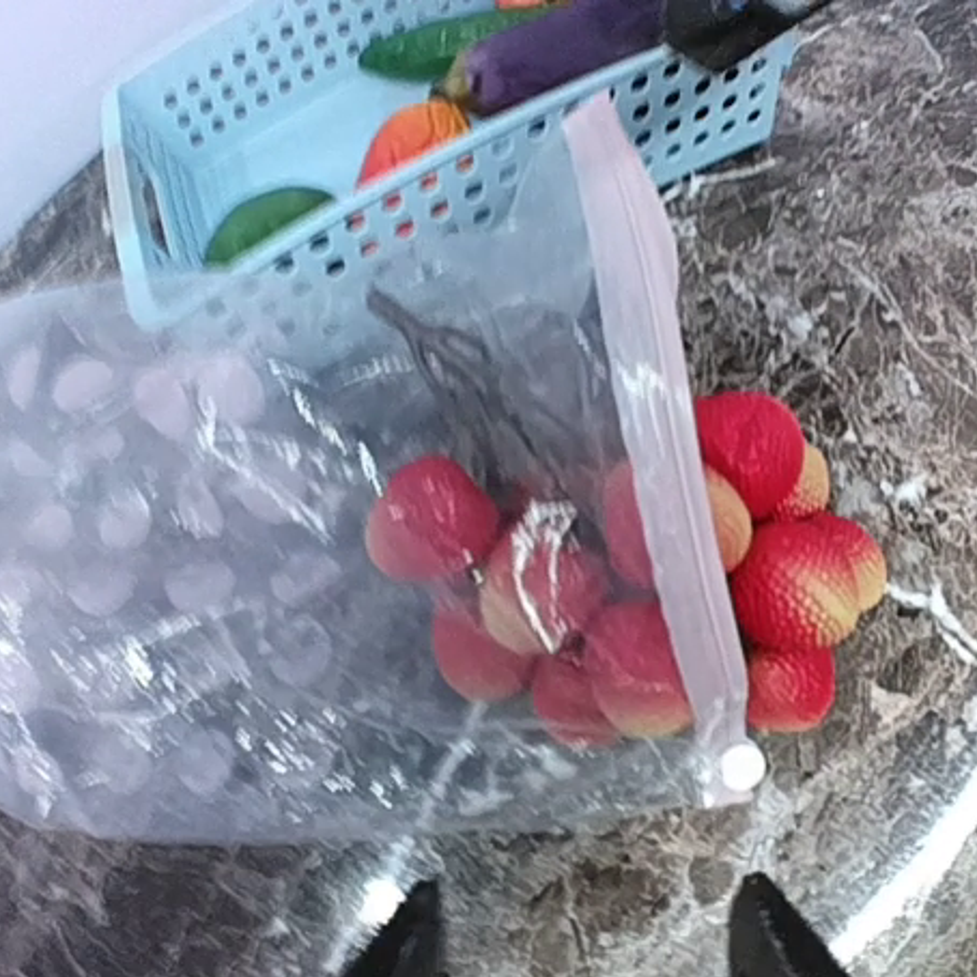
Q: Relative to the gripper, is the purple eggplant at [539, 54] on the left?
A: Yes.
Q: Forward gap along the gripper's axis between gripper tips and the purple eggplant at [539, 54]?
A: 273 mm.
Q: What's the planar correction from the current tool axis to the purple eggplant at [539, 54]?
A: Left 20 mm, up 158 mm.
